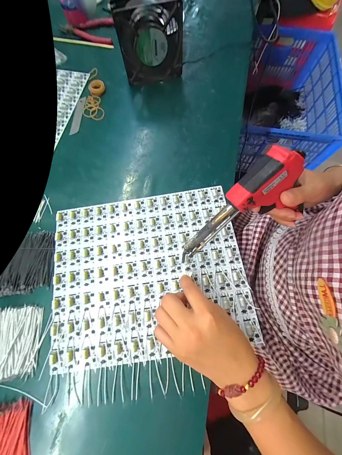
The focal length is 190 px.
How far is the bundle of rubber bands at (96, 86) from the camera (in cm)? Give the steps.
Edge pixels: (96, 79), (96, 96)
Physical span: about 3.9 cm
Span in pixels = 96 - 79 = 17 px
Depth = focal length * physical span / span in pixels = 190 * 3.9 / 17 = 43.6 cm
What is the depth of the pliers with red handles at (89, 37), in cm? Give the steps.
Edge pixels: (62, 27), (111, 27)
Physical span: about 12.3 cm
Span in pixels = 111 - 62 = 49 px
Depth = focal length * physical span / span in pixels = 190 * 12.3 / 49 = 47.7 cm
